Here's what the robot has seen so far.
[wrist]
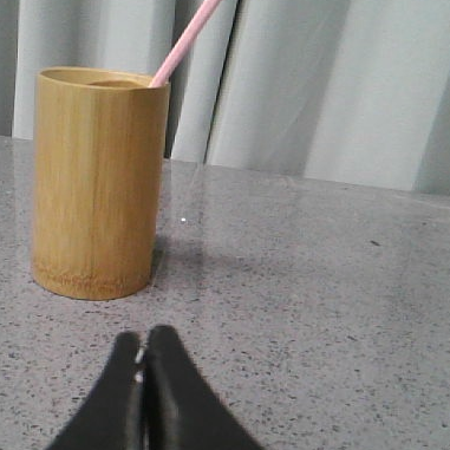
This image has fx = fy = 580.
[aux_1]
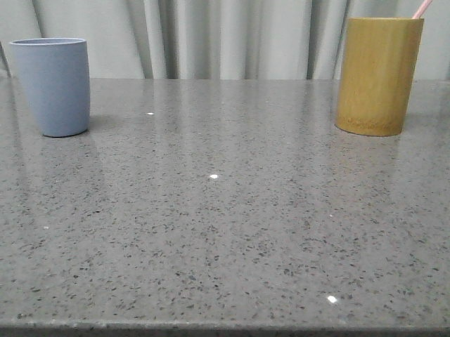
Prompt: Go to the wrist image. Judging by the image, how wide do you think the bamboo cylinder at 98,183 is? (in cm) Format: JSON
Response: {"result_cm": 7.3}

